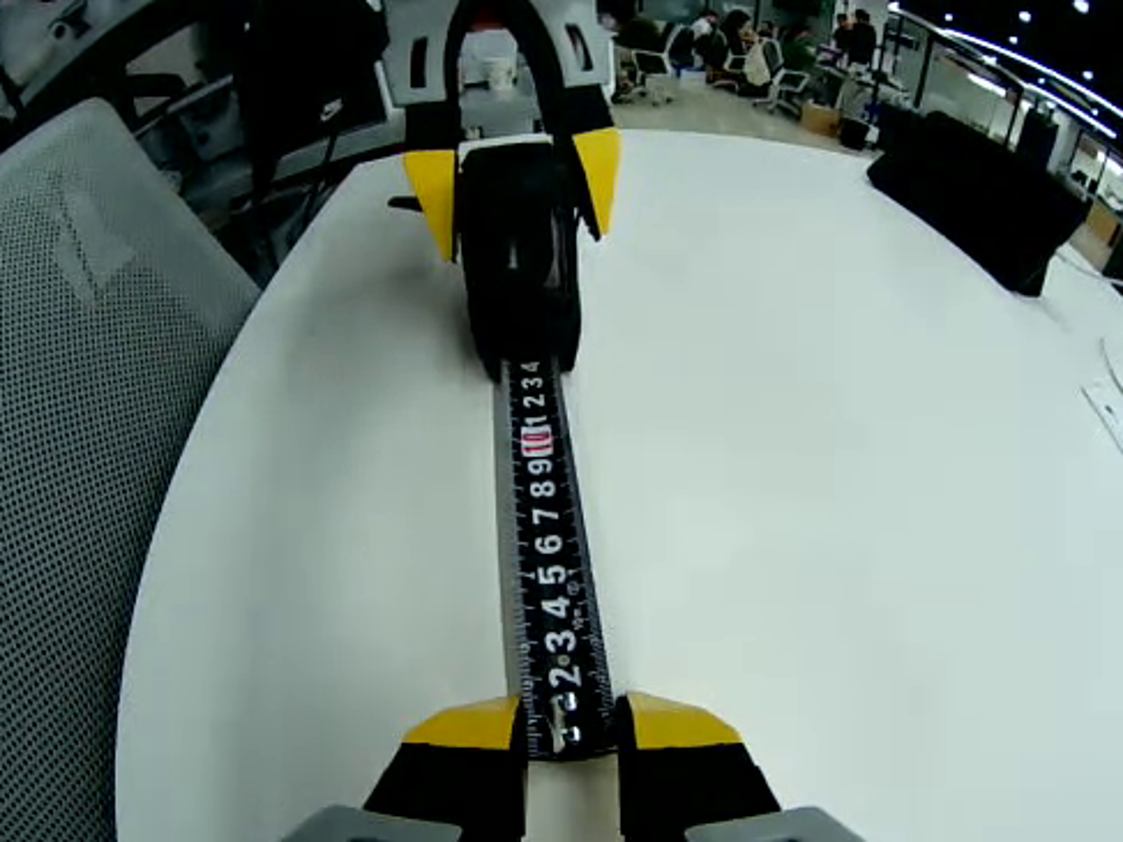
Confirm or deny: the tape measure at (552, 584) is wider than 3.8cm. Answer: Nope.
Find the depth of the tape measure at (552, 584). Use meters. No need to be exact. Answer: About 0.14m.
